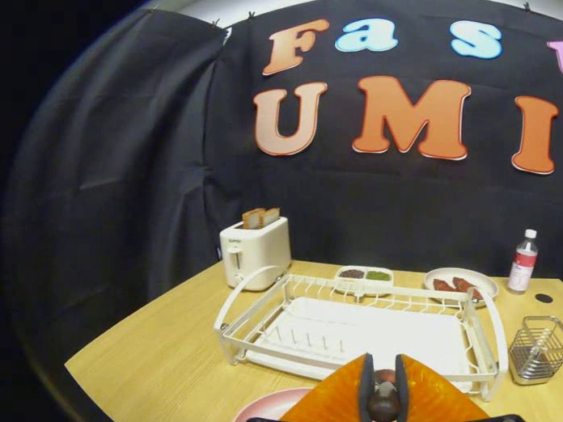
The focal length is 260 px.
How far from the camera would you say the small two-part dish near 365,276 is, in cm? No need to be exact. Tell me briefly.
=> Somewhere near 64 centimeters.
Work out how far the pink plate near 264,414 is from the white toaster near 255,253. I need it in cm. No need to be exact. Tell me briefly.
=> The distance is about 39 centimeters.
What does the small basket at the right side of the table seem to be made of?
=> It seems to be made of metal wire.
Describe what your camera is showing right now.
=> A light wooden table holds a white dish rack, a toaster with bread, some dishes, a bottle and a wire basket, in front of a black curtain with colourful letters on it.
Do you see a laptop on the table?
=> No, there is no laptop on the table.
